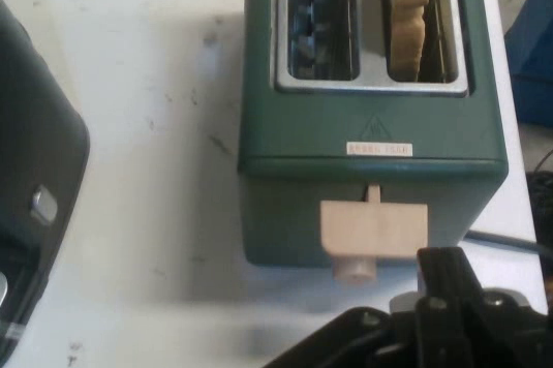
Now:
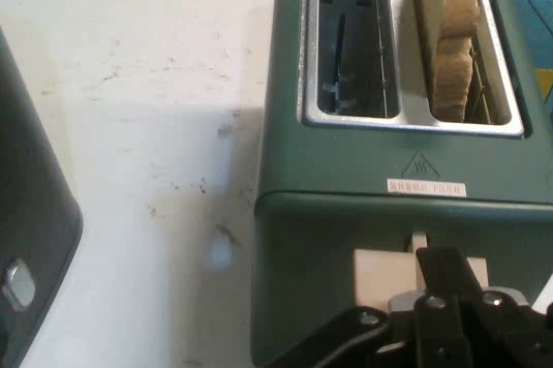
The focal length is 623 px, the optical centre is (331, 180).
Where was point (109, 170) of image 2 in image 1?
[106, 83]
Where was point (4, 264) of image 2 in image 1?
[29, 192]
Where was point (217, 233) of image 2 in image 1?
[210, 143]
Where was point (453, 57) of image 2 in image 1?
[407, 23]
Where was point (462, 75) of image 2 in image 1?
[415, 39]
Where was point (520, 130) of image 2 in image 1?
[464, 89]
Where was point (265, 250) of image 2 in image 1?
[248, 196]
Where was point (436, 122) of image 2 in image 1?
[392, 82]
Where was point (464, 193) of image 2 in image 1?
[411, 153]
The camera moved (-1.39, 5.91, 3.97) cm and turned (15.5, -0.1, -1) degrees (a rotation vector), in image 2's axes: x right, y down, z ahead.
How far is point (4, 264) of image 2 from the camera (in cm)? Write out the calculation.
In image 1: (29, 192)
Lens distortion: small
Corrected for the turn = (29, 192) rotated by (-15.5, 0.1, 1) degrees = (16, 360)
Disparity in y = 360 − 264 = 96 px
Pixels from centre = 360 − 180 = 180 px
Depth = (focal length × move down − pixels from centre × move ahead) ÷ disparity = (623 × 5.91 − 180 × 3.97) ÷ 96 = (3681.93 − 714.6) ÷ 96 = 2967.33 ÷ 96 = 30.9 cm
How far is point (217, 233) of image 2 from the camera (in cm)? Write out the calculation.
In image 1: (210, 143)
Lens distortion: small
Corrected for the turn = (210, 143) rotated by (-15.5, 0.1, 1) degrees = (208, 311)
Disparity in y = 311 − 233 = 78 px
Pixels from centre = 311 − 180 = 131 px
Depth = (focal length × move down − pixels from centre × move ahead) ÷ disparity = (623 × 5.91 − 131 × 3.97) ÷ 78 = (3681.93 − 520.07) ÷ 78 = 3161.86 ÷ 78 = 40.5 cm
